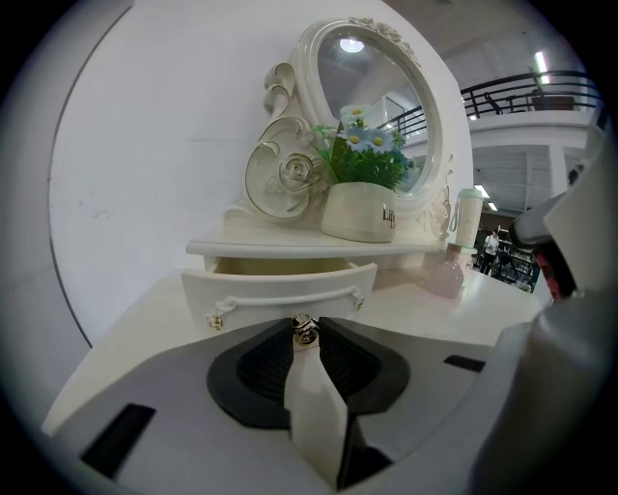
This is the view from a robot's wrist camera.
Operator: Tell me how far into the scene the drawer at 279,291 sits, measured from the camera. Use m. Digits only.
Robot: 0.100
Operator: For this image, is the small brass knob at 304,330 less than 0.2 m away from the camera? Write 1 for yes and 0 for no.
Robot: 1
Operator: i need the depth for the spot at pixel 392,249
Use m. Digits only.
Robot: 0.181
Operator: How much farther away does the spot at pixel 414,156 sit than the spot at pixel 274,297? Use m. Digits only.
Robot: 0.235
